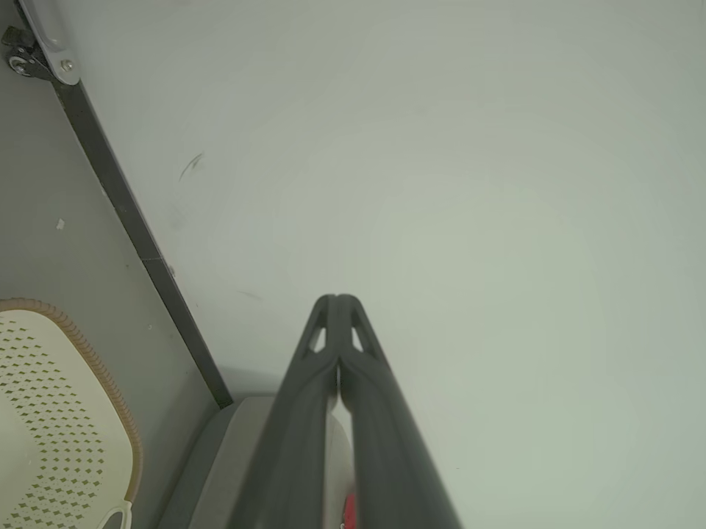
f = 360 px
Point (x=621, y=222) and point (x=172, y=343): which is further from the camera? It would be point (x=172, y=343).
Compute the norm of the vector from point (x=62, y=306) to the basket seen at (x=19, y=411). 0.152m
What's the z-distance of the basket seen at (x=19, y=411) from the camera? Its depth is about 0.404m.
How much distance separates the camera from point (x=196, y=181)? It's 0.575m away.
